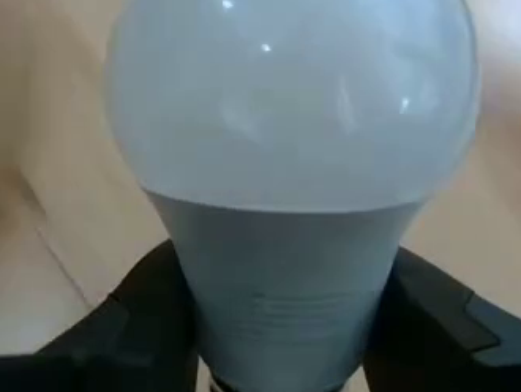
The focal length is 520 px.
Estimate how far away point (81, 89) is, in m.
0.21
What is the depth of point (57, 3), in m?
0.23
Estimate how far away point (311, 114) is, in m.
0.07
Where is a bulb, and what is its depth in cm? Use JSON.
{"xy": [296, 73], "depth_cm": 6.6}
